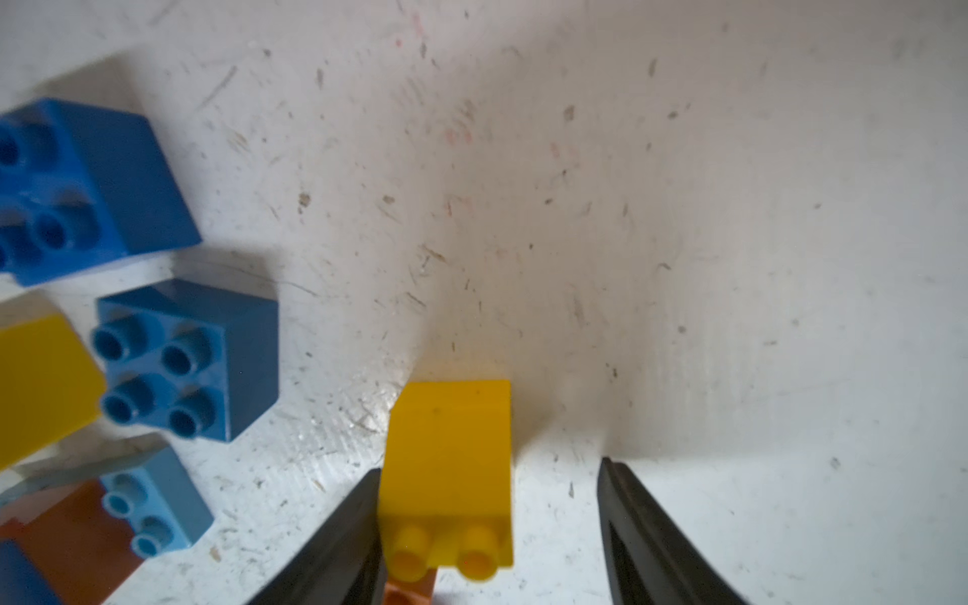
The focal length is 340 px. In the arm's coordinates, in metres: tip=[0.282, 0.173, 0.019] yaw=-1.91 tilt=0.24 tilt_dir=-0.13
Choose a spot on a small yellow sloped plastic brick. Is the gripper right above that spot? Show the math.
Small yellow sloped plastic brick: pixel (449, 472)
Going straight down, the gripper lands at: (493, 489)
Gap right in the image ~ -0.009 m
Gap up in the image ~ 0.018 m
Image right, in the arm's axes = (cos(yaw), sin(yaw)) = (cos(-1.91), sin(-1.91)) = (-0.333, -0.943)
Image up, in the arm's axes = (-sin(yaw), cos(yaw)) = (0.943, -0.333)
Move = gap right * image right + gap up * image up = -0.009 * (-0.333, -0.943) + 0.018 * (0.943, -0.333) = (0.020, 0.002) m
Target = tip + move = (0.282, 0.173) + (0.020, 0.002) = (0.302, 0.175) m
Length of the move = sqrt(0.020**2 + 0.002**2) = 0.02010 m
Lined up (within 0.02 m)? 0.02010 >= 0.02, so no
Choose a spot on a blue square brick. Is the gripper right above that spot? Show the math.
Blue square brick: pixel (187, 361)
Going straight down, the gripper lands at: (493, 489)
Gap right in the image ~ -0.075 m
Gap up in the image ~ 0.037 m
Image right, in the arm's axes = (cos(yaw), sin(yaw)) = (cos(-1.91), sin(-1.91)) = (-0.333, -0.943)
Image up, in the arm's axes = (-sin(yaw), cos(yaw)) = (0.943, -0.333)
Move = gap right * image right + gap up * image up = -0.075 * (-0.333, -0.943) + 0.037 * (0.943, -0.333) = (0.060, 0.058) m
Target = tip + move = (0.282, 0.173) + (0.060, 0.058) = (0.342, 0.231) m
Length of the move = sqrt(0.060**2 + 0.058**2) = 0.083 m
Lined up (within 0.02 m)? 0.083 >= 0.02, so no
